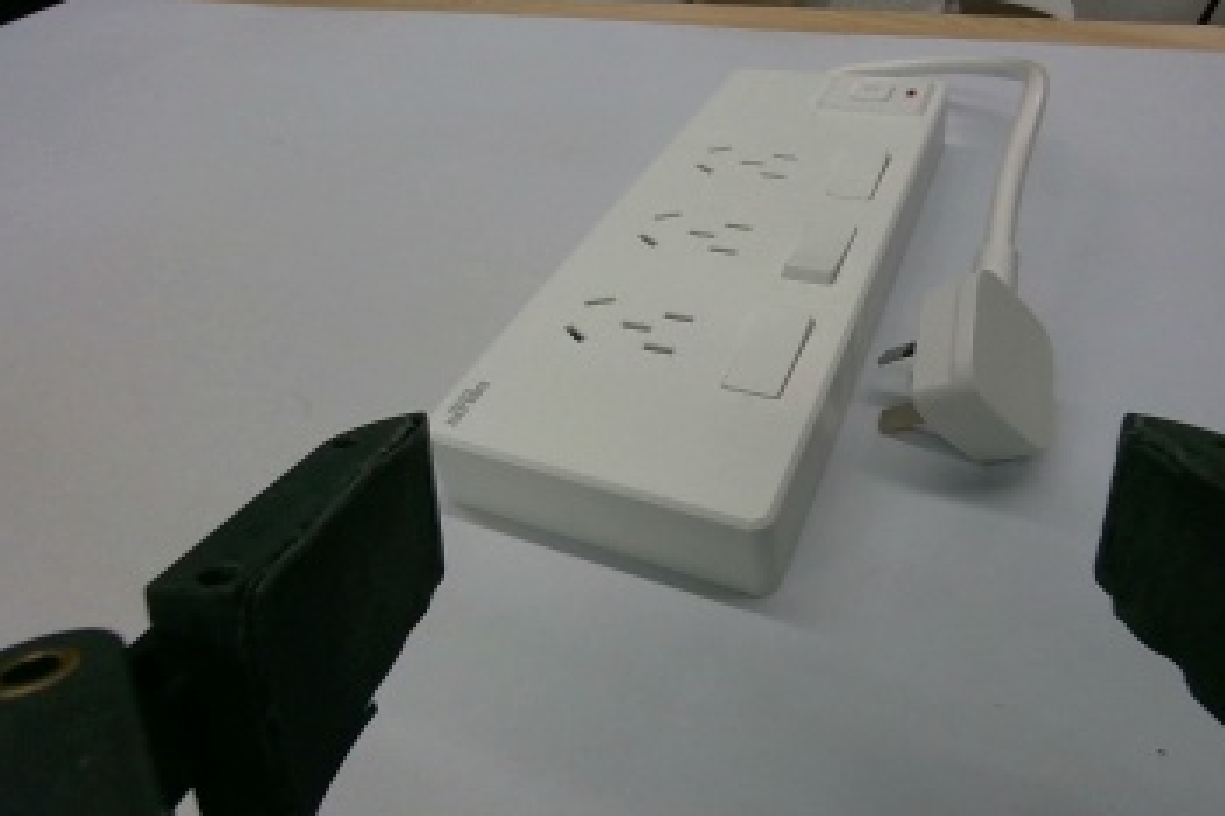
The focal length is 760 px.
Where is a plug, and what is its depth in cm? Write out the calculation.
Location: (981, 404)
Opposite edges: (966, 278), (966, 457)
Size in pixels = 457 - 278 = 179 px
True size ≈ 4.0 cm
Depth = focal length × true size / size in pixels = 760 × 4.0 / 179 = 17.0 cm
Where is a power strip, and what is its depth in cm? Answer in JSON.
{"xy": [635, 425], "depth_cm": 16.9}
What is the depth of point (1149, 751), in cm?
13.3
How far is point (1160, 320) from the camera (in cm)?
21.4
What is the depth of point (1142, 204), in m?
0.255
